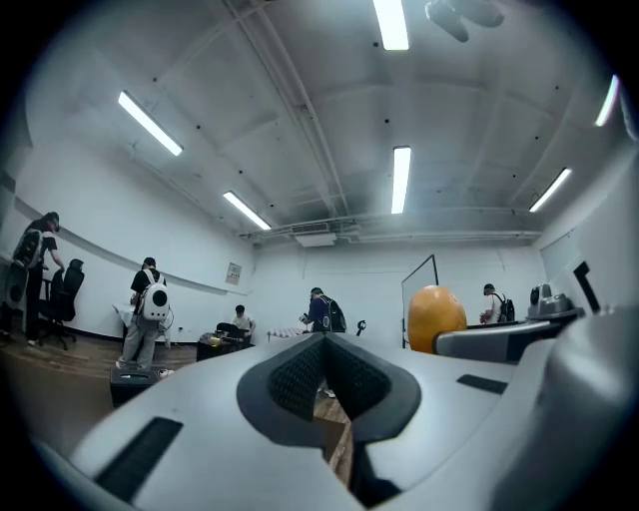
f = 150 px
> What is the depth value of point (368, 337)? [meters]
3.280 meters
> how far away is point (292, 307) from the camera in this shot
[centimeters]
410.1 centimeters
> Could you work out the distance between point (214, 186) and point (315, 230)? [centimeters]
264.3 centimeters
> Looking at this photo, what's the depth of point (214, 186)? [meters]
2.895 meters
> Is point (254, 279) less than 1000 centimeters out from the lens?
yep
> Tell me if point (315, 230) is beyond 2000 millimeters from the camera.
yep
